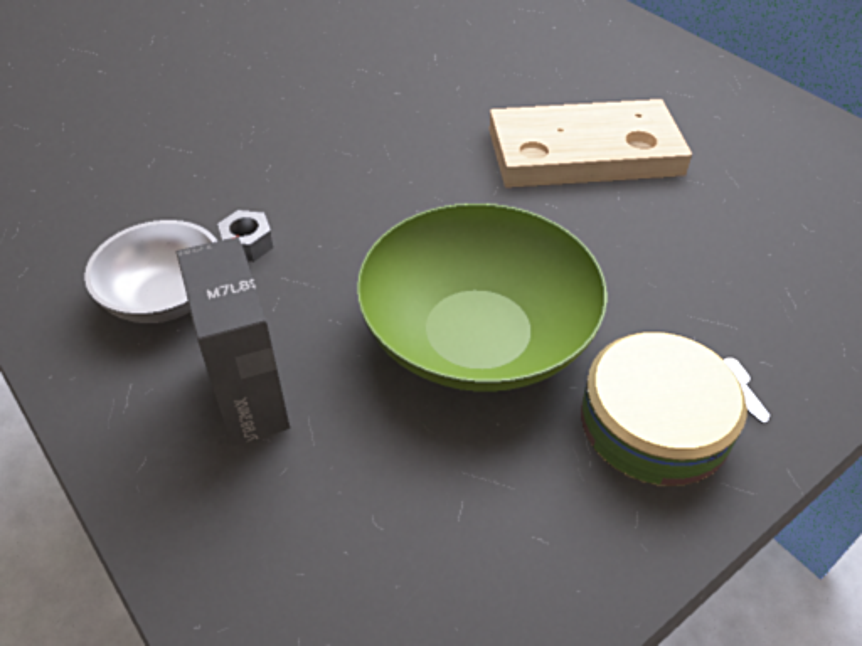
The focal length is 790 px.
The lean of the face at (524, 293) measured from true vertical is 62°.
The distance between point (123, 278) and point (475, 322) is 232 mm.
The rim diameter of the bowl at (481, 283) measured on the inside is 145 mm.
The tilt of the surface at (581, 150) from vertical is 90°.
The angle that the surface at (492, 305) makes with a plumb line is 90°.
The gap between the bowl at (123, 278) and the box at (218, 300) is 26 mm.
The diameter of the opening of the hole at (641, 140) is 25 mm.
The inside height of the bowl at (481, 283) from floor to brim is 40 mm.
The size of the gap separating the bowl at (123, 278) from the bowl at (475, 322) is 92 mm.
